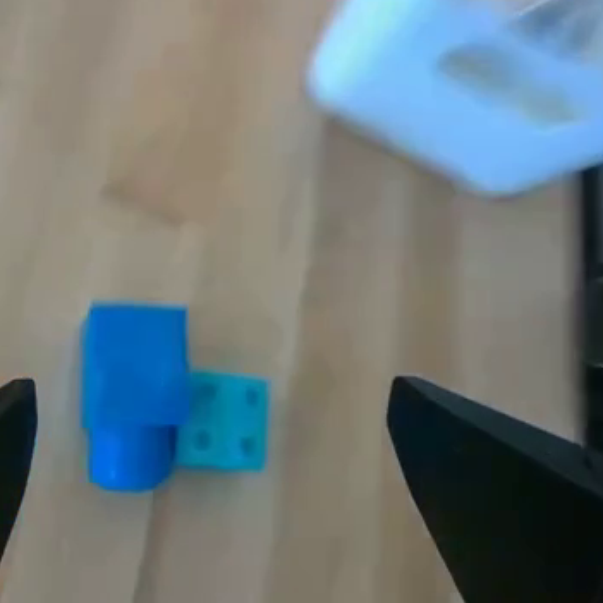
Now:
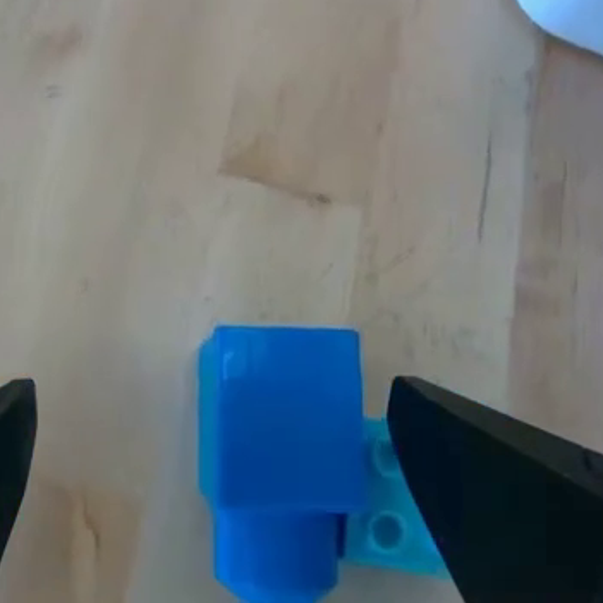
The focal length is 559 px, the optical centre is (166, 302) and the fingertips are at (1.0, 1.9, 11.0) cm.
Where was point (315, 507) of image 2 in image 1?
[155, 422]
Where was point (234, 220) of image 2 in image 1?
[112, 232]
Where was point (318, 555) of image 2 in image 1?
[157, 454]
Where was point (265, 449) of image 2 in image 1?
[124, 385]
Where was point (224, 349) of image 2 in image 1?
[96, 323]
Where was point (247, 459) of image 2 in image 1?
[112, 392]
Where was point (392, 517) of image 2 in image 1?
[206, 430]
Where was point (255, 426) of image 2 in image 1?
[117, 371]
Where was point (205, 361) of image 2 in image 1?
[84, 330]
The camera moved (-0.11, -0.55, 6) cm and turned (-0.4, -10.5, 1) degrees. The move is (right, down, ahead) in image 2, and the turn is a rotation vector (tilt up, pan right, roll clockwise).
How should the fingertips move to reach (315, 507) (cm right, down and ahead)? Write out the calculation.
In image 1: (155, 422)
Lens distortion: small
With the camera's turn undone = (155, 422) rotated by (0.4, 10.5, -1) degrees = (260, 419)
Parallax in y = 419 - 507 = -88 px
Pixels from centre = 419 - 302 = 117 px
Depth = (focal length · move down - pixels from centre · move ahead) / parallax = (559 · (-0.55) - 117 · 6) / (-88) = (-307.45 - 702) / (-88) = -1009.45 / (-88) = 11.5 cm
Right of the camera = (x - centre x) · depth / focal length = (315 - 166) · 11.5 / 559 = 3.1 cm
Down from the camera = (y - centre y) · depth / focal length = (507 - 302) · 11.5 / 559 = 4.2 cm
From the fingertips = (right, down, depth) - fingertips = (3.1, 4.2, 11.5) - (1.0, 1.9, 11.0) = (2.1, 2.3, 0.5) cm
Between the fingers? no
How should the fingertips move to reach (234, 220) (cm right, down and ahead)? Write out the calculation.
In image 1: (112, 232)
Lens distortion: small
With the camera's turn undone = (112, 232) rotated by (0.4, 10.5, -1) degrees = (213, 228)
Parallax in x = 213 - 234 = -21 px
Pixels from centre = 213 - 166 = 47 px
Depth = (focal length · move right - pixels from centre · move ahead) / parallax = (559 · (-0.11) - 47 · 6) / (-21) = (-61.49 - 282) / (-21) = -343.49 / (-21) = 16.4 cm
Right of the camera = (x - centre x) · depth / focal length = (234 - 166) · 16.4 / 559 = 2.0 cm
Down from the camera = (y - centre y) · depth / focal length = (220 - 302) · 16.4 / 559 = -2.4 cm
From the fingertips = (right, down, depth) - fingertips = (2.0, -2.4, 16.4) - (1.0, 1.9, 11.0) = (1.0, -4.3, 5.4) cm
Between the fingers? no
